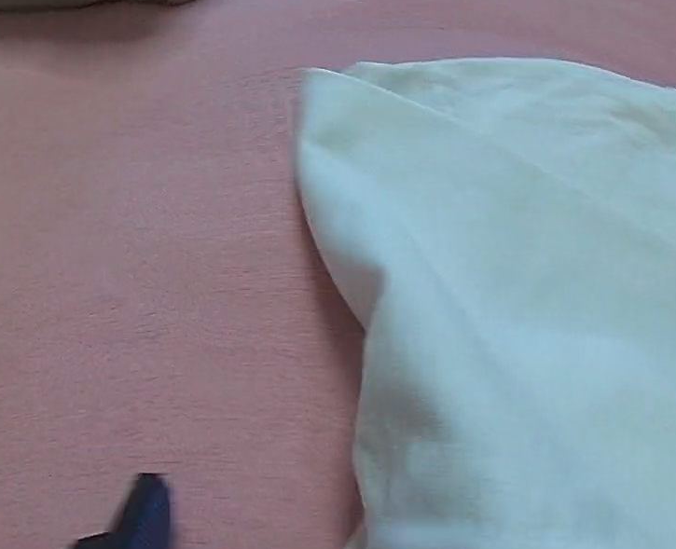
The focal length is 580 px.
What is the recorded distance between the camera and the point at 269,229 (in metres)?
0.177

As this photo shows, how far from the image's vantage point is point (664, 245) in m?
0.191

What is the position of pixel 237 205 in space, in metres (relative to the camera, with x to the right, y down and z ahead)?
(-0.032, -0.022, 0.181)

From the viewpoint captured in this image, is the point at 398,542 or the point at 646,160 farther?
the point at 646,160

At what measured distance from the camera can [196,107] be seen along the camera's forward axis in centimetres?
21.0

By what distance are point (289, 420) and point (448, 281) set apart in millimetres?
60

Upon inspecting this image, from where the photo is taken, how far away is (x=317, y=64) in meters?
0.235

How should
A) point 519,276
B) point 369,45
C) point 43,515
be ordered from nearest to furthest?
point 43,515 → point 519,276 → point 369,45

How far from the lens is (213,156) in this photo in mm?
194

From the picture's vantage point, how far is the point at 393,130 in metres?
0.196

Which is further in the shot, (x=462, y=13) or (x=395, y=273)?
(x=462, y=13)

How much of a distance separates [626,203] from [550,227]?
0.043 metres

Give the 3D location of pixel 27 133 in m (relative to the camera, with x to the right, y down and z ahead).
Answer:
(-0.117, -0.057, 0.193)

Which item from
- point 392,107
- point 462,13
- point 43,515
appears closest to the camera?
point 43,515

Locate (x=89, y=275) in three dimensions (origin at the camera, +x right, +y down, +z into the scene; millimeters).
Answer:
(-73, -1, 159)

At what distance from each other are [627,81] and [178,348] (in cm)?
24.7

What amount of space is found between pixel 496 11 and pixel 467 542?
0.281 meters

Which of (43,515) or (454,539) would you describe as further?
(43,515)

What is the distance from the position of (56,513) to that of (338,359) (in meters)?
0.084

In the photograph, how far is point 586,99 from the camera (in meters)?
0.233

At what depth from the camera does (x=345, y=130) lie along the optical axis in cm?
19.2

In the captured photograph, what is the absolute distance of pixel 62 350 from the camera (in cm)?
14.3

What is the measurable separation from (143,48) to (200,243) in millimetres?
121
